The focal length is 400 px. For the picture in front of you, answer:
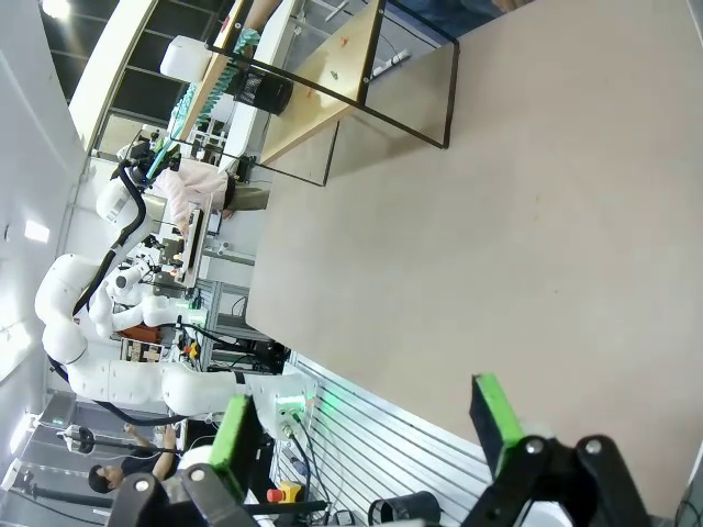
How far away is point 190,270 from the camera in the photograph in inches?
91.44

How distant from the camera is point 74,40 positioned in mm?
4110

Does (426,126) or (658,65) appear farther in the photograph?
(426,126)

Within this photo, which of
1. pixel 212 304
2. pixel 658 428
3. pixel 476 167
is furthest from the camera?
pixel 212 304

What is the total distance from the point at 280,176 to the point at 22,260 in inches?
154.35

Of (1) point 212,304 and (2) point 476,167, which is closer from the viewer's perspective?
(2) point 476,167

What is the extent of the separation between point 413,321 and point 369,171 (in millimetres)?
320

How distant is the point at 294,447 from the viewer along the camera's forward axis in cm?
103.0

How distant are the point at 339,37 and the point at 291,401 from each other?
87.0 centimetres

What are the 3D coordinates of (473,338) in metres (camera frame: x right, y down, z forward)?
(0.144, 0.079, 0.447)

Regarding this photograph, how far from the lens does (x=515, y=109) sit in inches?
17.56

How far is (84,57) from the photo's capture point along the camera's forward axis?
4.294 meters

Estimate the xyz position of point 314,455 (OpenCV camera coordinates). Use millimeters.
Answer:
(-99, 487, 972)

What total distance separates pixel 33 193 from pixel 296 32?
331.3 cm

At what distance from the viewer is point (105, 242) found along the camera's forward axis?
5.227 m

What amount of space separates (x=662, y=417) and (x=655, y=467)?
0.044m

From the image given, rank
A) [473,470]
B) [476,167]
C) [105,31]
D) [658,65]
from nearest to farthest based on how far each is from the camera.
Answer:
[658,65]
[476,167]
[473,470]
[105,31]

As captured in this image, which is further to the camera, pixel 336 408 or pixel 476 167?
pixel 336 408

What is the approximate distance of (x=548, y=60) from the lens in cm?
40.3

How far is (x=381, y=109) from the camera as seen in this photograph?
73.5 cm

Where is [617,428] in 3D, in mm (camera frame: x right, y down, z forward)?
(234, 139, 274)

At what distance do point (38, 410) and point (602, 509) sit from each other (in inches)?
254.42

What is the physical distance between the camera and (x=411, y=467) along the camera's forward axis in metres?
0.676
